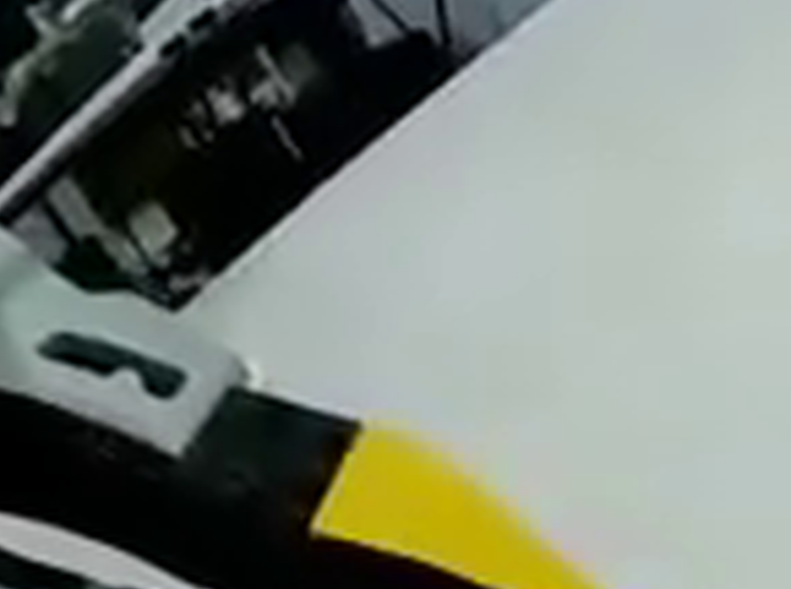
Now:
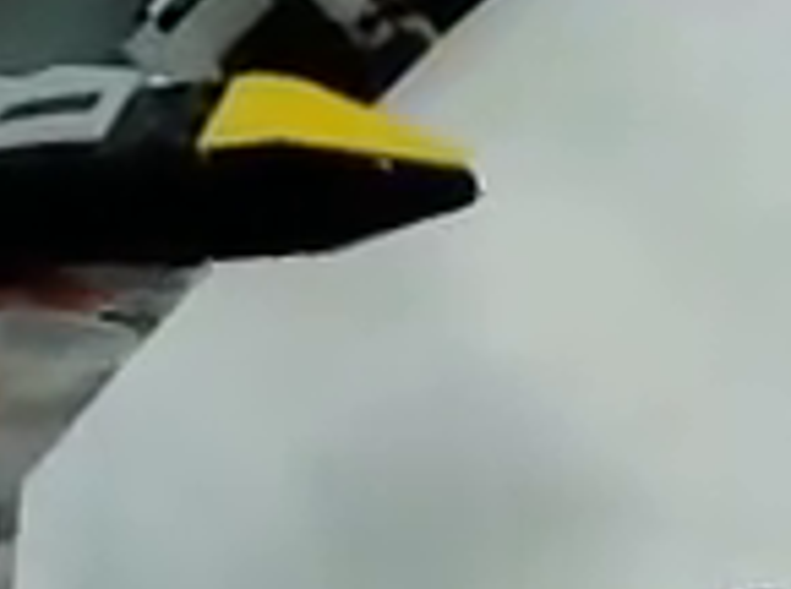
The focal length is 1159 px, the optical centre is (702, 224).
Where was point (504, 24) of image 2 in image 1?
[235, 288]
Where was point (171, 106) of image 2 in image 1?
moved
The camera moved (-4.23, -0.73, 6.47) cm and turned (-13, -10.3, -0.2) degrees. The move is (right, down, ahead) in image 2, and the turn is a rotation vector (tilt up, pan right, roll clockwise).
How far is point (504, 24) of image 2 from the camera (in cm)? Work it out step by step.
Match in image 1: (235, 288)
Lens distortion: too large to triangulate
Depth by eye ≈ 47.4 cm
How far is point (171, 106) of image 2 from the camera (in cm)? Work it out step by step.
Match in image 1: it moved, so can't triangulate
Depth by eye ≈ 19.4 cm
